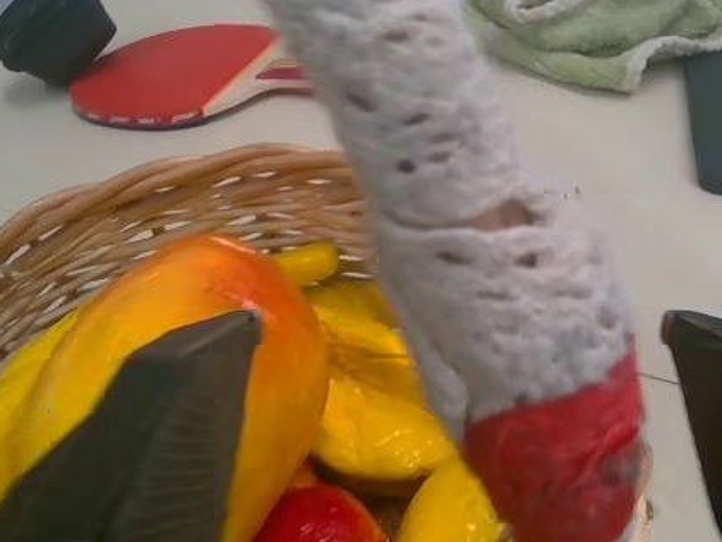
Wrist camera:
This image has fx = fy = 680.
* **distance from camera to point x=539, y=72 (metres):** 0.421
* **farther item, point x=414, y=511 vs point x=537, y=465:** point x=414, y=511
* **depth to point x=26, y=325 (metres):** 0.215
